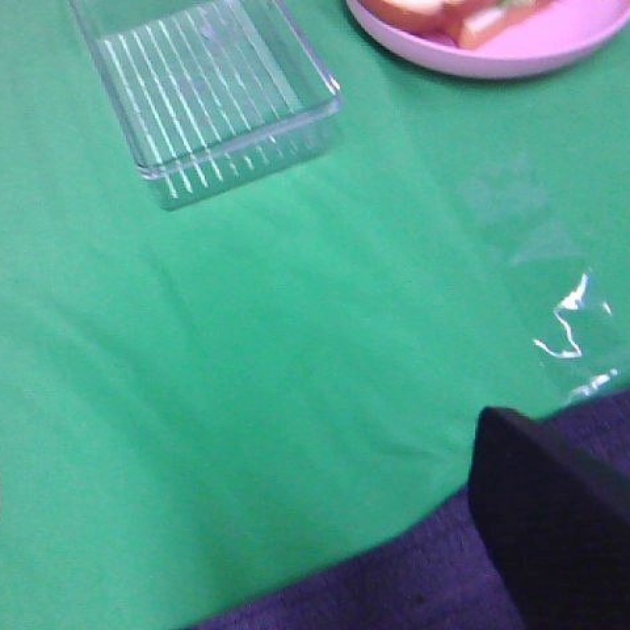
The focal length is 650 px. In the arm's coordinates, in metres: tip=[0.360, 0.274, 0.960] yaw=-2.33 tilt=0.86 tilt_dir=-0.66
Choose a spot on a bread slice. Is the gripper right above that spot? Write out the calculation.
Bread slice: pixel (471, 32)
Going straight down, the gripper lands at: (271, 568)
Gap right in the picture ≈ 0.145 m
Gap up in the picture ≈ 0.334 m
Picture right, in the arm's axes = (cos(yaw), sin(yaw)) = (cos(-2.33), sin(-2.33)) = (-0.688, -0.725)
Picture up, in the arm's axes = (-sin(yaw), cos(yaw)) = (0.725, -0.688)
Move = gap right × picture right + gap up × picture up = 0.145 × (-0.688, -0.725) + 0.334 × (0.725, -0.688) = (0.142, -0.335) m
Target = tip + move = (0.360, 0.274) + (0.142, -0.335) = (0.502, -0.061) m
Distance to move = √(0.142² + (-0.335)²) = 0.364 m
Lined up (within 0.02 m)? 0.364 ≥ 0.02, so no
